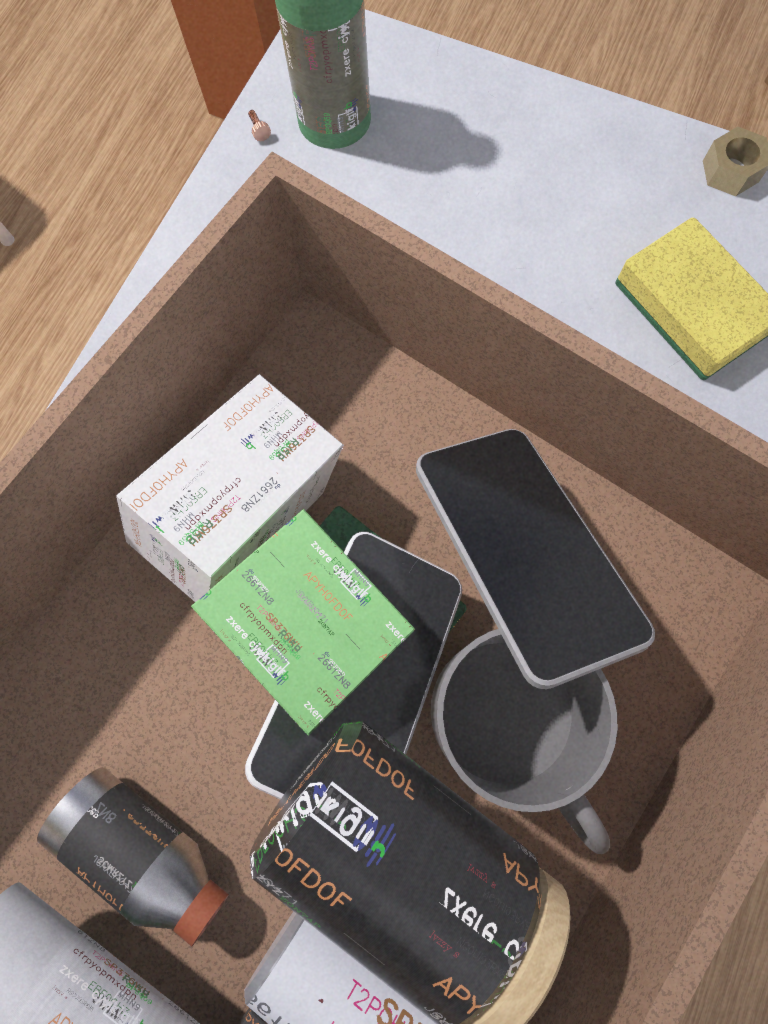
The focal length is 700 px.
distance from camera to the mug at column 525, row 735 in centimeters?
42.2
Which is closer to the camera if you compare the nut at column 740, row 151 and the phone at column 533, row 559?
phone
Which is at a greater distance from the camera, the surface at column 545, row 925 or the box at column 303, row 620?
box at column 303, row 620
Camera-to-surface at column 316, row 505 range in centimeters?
46.7
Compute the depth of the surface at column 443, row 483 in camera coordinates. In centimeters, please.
39.3
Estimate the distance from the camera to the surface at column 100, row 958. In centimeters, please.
34.2
